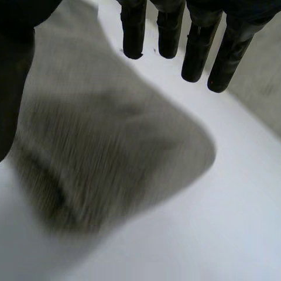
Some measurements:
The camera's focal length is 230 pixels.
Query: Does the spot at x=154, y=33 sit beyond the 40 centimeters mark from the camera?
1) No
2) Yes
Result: 2
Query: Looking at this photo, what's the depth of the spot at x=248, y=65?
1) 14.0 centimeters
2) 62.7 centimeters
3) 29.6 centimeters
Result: 2
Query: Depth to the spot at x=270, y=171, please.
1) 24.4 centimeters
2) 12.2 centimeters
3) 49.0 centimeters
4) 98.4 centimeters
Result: 3
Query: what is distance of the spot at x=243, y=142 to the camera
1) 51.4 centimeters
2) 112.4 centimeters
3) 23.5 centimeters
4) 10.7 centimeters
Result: 1
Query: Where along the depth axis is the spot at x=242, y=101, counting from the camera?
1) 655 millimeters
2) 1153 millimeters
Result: 1
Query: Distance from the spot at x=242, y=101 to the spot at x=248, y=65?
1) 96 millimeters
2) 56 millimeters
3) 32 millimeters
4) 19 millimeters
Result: 1
